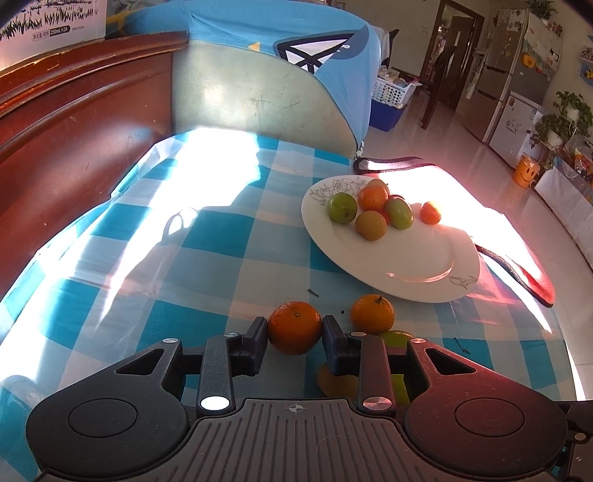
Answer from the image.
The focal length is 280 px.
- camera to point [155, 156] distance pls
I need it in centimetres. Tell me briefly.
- From the lens, point [155, 156] is about 33.6 centimetres away.
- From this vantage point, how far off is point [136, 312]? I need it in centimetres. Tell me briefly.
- Looking through the camera, point [136, 312] is about 17.2 centimetres away.
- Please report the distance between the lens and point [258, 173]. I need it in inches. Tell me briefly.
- The depth of point [258, 173] is 13.1 inches.
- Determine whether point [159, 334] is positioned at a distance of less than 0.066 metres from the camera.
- Nope.
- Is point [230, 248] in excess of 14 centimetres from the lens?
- Yep.
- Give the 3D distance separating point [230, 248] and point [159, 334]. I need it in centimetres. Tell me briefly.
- Going straight from point [230, 248] to point [159, 334] covers 9.6 centimetres.
